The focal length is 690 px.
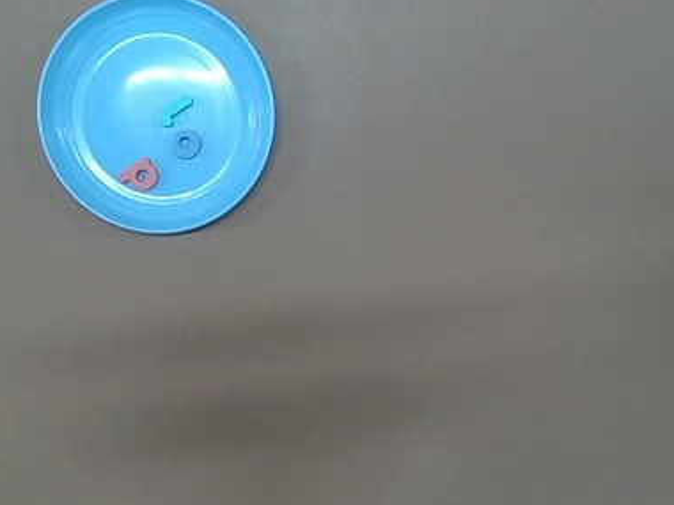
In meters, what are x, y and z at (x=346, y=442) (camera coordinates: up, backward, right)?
(-0.183, -0.657, 0.009)

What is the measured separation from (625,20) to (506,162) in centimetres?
15.6

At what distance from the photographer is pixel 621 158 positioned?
64.0cm

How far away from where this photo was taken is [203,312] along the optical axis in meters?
0.622

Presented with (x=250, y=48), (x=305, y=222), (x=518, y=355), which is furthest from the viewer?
(x=518, y=355)

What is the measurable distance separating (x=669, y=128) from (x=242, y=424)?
1.554 ft

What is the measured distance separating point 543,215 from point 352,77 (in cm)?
21.4

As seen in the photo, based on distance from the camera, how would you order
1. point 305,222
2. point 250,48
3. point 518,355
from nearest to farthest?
point 250,48, point 305,222, point 518,355

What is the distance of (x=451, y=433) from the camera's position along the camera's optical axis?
2.186ft

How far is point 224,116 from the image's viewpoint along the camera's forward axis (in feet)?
1.940

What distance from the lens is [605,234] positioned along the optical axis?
0.650 metres

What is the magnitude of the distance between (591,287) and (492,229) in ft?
0.366

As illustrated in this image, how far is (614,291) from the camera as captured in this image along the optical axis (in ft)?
2.165

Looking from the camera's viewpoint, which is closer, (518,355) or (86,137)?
(86,137)

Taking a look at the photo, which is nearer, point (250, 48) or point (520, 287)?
point (250, 48)

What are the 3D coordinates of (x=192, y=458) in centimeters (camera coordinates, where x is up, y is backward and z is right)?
(-19.7, -64.3, -13.9)

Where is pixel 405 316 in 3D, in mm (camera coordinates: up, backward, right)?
(-59, -642, 62)

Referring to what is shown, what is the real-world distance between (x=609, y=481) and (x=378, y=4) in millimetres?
506

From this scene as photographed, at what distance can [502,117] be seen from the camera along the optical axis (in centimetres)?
62.3

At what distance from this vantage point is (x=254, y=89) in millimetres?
582

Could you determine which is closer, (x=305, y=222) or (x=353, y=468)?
(x=305, y=222)

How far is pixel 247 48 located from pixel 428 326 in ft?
0.972

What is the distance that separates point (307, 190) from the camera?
615 mm
